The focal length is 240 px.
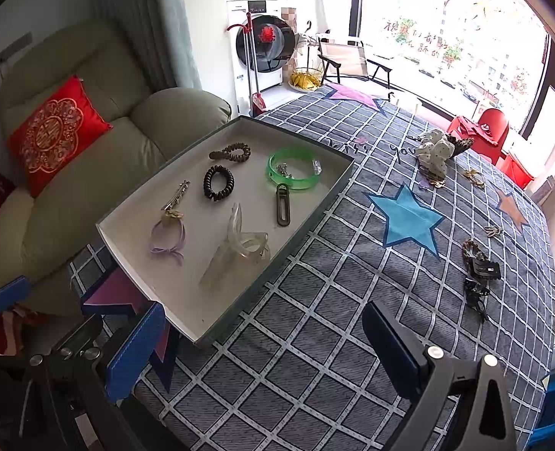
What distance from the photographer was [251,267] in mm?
241

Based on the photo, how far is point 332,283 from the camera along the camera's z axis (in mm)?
234

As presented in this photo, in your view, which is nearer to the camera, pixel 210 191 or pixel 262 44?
pixel 210 191

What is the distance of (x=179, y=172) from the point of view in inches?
12.47

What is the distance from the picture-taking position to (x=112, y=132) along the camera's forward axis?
61.0 centimetres

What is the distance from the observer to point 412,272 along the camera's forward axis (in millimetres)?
238

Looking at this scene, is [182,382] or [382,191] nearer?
[182,382]

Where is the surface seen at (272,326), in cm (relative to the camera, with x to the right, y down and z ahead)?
(-0.4, 9.5, 20.7)

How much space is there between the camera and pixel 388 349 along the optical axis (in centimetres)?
7.7

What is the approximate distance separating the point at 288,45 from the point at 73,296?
78.52 inches

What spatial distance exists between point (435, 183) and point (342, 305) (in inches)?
11.01

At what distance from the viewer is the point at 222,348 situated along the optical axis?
0.628 ft

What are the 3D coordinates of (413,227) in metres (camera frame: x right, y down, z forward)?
(0.184, 0.001, 0.278)

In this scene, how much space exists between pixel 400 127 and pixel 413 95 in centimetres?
173.0

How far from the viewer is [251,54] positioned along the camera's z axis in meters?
1.03

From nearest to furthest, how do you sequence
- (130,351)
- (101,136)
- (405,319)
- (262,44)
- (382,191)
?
1. (130,351)
2. (405,319)
3. (382,191)
4. (101,136)
5. (262,44)

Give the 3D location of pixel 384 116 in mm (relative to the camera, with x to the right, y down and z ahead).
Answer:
(258, -261, 476)

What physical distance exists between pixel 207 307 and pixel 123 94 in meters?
1.03

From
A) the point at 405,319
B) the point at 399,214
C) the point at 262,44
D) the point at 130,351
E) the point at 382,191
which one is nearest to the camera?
the point at 130,351

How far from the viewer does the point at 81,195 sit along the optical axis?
1.495 ft

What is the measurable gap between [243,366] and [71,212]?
59.0 centimetres

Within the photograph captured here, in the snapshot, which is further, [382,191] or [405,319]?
[382,191]

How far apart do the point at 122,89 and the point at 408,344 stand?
117.1 centimetres
